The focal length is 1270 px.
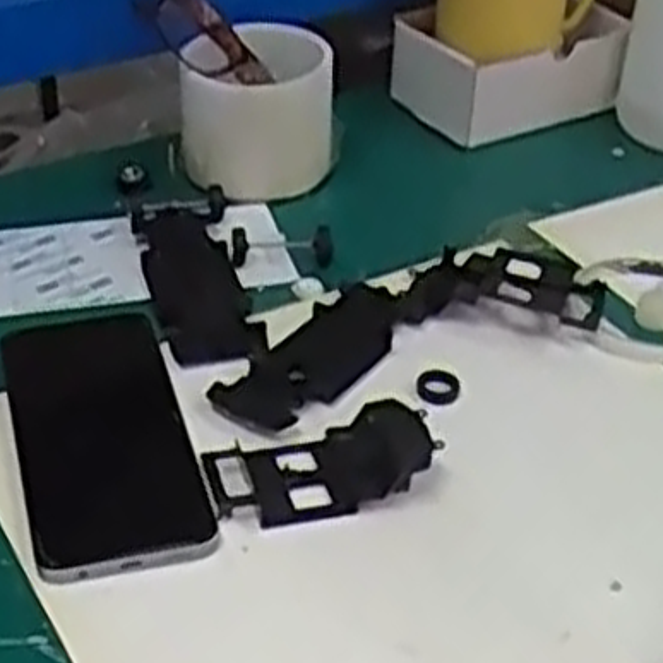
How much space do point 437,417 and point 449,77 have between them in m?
0.29

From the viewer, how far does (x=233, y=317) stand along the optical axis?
62.9 centimetres

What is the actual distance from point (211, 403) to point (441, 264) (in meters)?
0.16

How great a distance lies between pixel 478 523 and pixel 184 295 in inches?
7.97

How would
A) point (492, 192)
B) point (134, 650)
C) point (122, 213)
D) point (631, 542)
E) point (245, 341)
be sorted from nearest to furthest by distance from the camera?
point (134, 650), point (631, 542), point (245, 341), point (122, 213), point (492, 192)

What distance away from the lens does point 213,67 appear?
2.364 ft

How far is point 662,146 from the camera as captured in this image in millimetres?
790

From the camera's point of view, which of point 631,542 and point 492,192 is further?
point 492,192

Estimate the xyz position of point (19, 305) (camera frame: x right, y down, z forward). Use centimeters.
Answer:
(-15.7, -1.3, 63.0)

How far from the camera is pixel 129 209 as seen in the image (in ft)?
2.30

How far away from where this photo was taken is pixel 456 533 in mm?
525

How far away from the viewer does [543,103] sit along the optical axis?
798 millimetres

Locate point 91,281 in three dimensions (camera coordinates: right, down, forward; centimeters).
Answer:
(-12.5, -2.6, 65.9)

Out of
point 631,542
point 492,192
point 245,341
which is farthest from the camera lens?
point 492,192

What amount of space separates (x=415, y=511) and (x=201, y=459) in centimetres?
9.2

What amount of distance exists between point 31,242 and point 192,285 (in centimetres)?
9.7

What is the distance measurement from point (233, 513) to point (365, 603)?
0.223 ft

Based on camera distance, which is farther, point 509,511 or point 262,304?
point 262,304

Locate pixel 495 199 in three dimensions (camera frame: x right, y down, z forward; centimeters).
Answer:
(9.7, -7.8, 77.0)

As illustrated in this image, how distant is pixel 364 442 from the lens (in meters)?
0.55

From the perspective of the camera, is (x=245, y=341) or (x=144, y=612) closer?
(x=144, y=612)

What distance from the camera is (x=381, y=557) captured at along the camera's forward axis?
0.51 metres

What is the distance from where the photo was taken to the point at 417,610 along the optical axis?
0.49 metres
